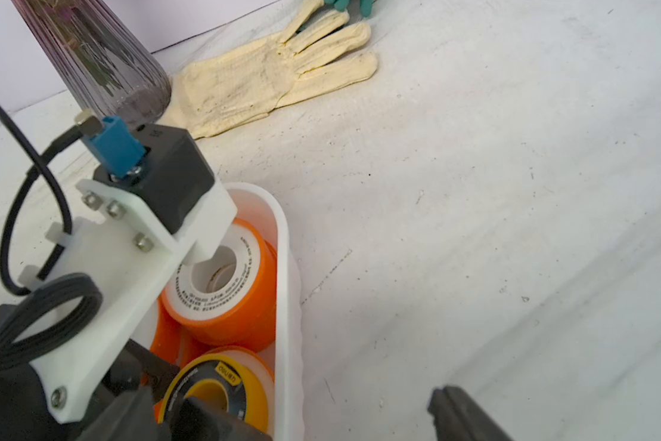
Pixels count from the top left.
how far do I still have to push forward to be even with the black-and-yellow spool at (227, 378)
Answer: Around 0.085 m to go.
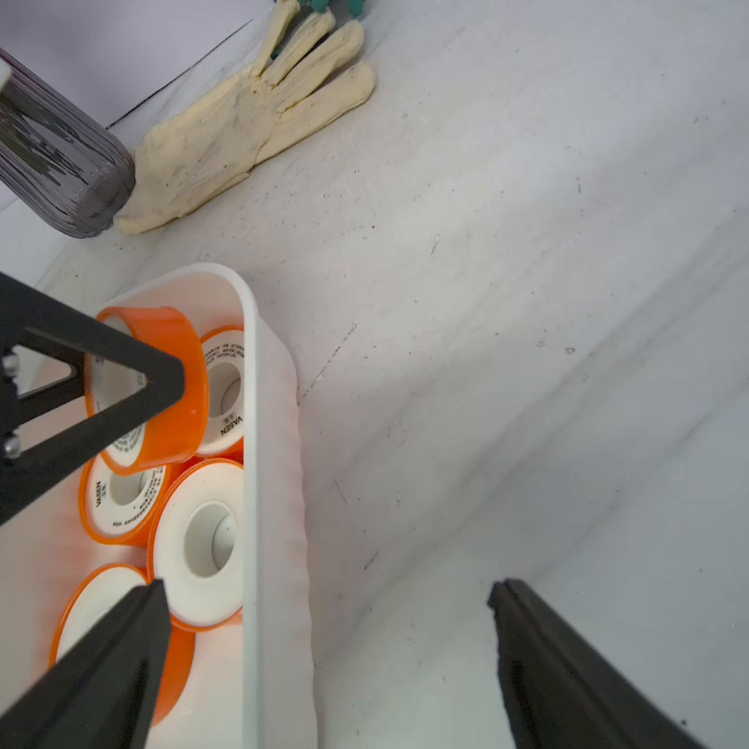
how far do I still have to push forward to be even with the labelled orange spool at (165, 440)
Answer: Around 0.082 m to go.
